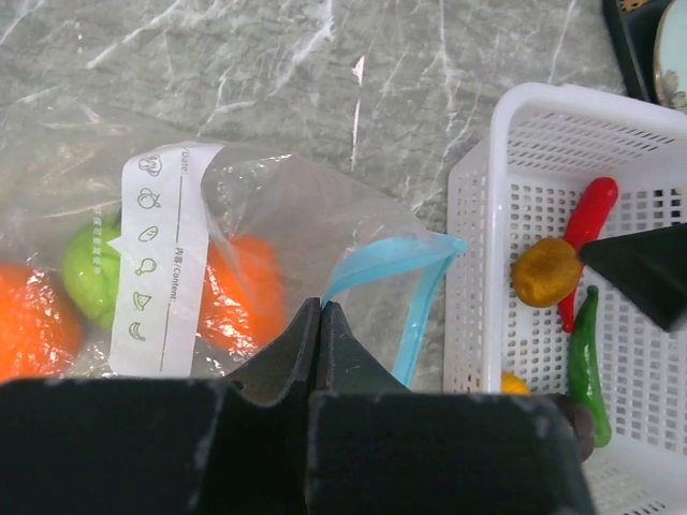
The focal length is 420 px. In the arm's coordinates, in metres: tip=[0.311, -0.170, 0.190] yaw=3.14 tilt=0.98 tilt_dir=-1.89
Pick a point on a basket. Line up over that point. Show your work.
Basket: at (556, 138)
Where the gripper would land: (247, 292)
Offset right in the image ≈ 0.244 m
Offset up in the image ≈ 0.124 m
Image right, in the arm's axes = (cos(yaw), sin(yaw)) = (cos(3.14), sin(3.14)) = (-1.000, 0.002)
Image up, in the arm's axes = (-sin(yaw), cos(yaw)) = (-0.002, -1.000)
Move = offset right × image right + offset up × image up = 0.244 × (-1.000, 0.002) + 0.124 × (-0.002, -1.000) = (-0.244, -0.124) m
New position = tip + move = (0.311, -0.170) + (-0.244, -0.124) = (0.067, -0.294) m
Length of the move = √((-0.244)² + (-0.124)²) = 0.274 m
Lined up already (within 0.02 m)? 0.274 ≥ 0.02, so no
